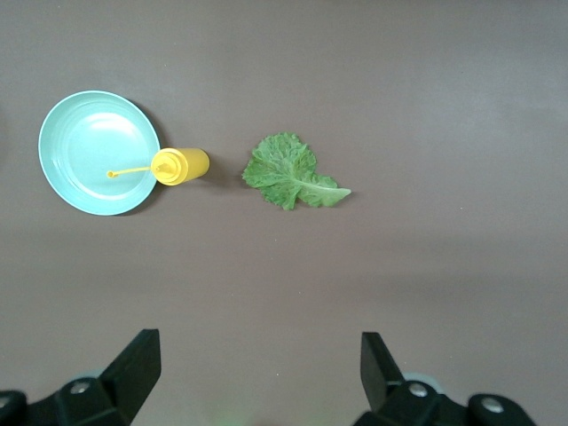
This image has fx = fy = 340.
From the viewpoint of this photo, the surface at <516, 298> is 614 millimetres away.
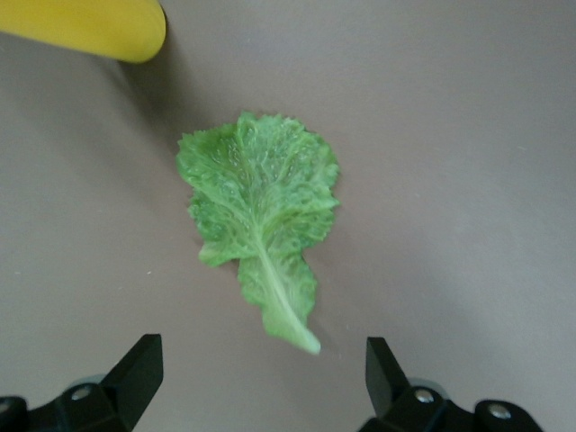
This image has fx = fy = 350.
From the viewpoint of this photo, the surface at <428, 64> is 224 millimetres away.
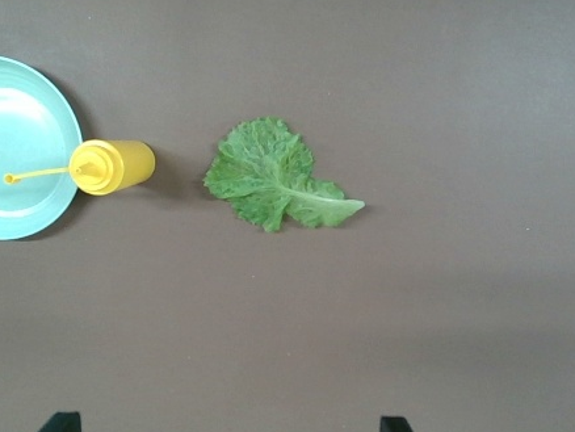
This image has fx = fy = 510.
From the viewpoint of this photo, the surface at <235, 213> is 587 millimetres away.
